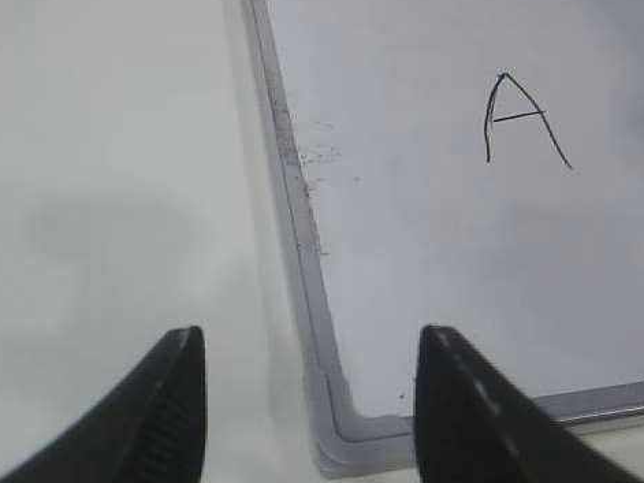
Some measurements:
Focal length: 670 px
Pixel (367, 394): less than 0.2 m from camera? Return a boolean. False
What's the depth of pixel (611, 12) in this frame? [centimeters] That's 50.6 cm.
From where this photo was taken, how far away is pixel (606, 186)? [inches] It's about 16.1 in away.
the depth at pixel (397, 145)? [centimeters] Somewhere near 42.4 cm.
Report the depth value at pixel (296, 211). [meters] 0.394 m.
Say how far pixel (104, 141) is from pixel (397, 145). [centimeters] About 19.0 cm.
